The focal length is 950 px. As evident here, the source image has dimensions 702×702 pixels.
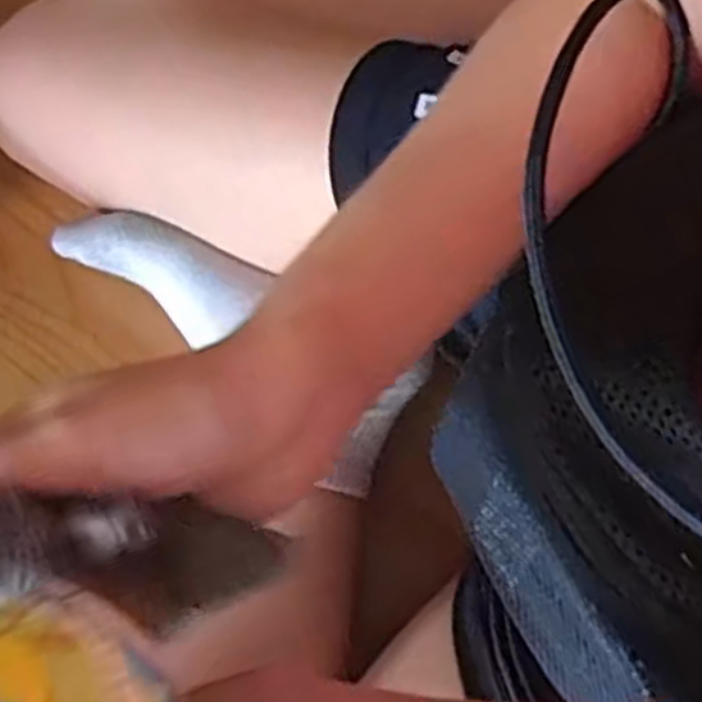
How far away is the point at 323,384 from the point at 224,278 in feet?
0.79

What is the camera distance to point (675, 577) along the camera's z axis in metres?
0.29

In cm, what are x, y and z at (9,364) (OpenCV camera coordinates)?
(-19.6, 0.7, 53.5)

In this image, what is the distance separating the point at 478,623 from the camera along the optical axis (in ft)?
1.33

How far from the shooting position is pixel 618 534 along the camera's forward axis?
300mm

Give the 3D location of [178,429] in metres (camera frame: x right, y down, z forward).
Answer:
(-0.044, 0.020, 0.240)

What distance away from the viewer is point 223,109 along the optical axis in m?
0.47

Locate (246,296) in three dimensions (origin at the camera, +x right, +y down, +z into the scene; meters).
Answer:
(-0.055, -0.029, 0.492)

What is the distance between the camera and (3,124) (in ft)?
1.67

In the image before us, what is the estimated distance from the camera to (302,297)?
0.879ft

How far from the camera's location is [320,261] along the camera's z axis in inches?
10.84

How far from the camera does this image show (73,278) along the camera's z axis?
0.56 m

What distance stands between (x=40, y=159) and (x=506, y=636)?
0.33 m

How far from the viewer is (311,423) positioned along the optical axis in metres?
0.26
